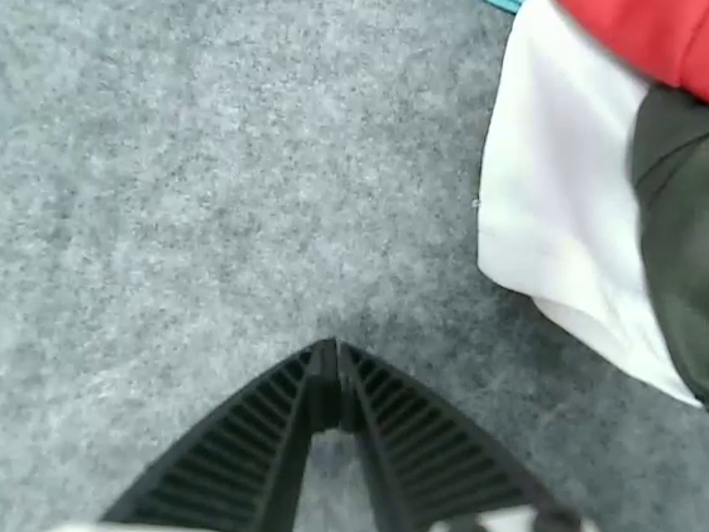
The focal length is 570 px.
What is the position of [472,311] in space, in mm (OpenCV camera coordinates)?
(30, 12, 146)

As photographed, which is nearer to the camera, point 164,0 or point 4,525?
point 4,525

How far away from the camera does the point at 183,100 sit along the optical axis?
0.152 m

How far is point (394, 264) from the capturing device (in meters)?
0.148

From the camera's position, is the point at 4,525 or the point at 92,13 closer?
the point at 4,525

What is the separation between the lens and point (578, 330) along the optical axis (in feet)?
0.473

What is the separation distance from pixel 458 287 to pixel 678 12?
8.3 cm

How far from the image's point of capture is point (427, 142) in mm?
153

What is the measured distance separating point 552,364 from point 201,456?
91 millimetres

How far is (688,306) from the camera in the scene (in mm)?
146

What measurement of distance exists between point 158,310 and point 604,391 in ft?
0.374

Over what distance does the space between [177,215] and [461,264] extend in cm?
7.4

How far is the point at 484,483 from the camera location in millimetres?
87

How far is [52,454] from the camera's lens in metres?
0.136

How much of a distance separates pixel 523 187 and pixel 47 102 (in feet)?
0.417

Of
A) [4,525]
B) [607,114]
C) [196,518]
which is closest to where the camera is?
[196,518]

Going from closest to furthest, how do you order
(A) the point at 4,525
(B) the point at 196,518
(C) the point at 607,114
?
(B) the point at 196,518
(A) the point at 4,525
(C) the point at 607,114

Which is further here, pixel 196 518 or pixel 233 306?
pixel 233 306

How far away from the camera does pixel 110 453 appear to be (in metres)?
0.136

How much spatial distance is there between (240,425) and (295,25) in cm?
10.9

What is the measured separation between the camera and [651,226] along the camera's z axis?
0.147 meters

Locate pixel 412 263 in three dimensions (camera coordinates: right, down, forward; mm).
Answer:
(15, -1, 148)

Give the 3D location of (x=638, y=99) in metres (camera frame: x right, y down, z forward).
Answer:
(0.078, -0.046, 0.155)
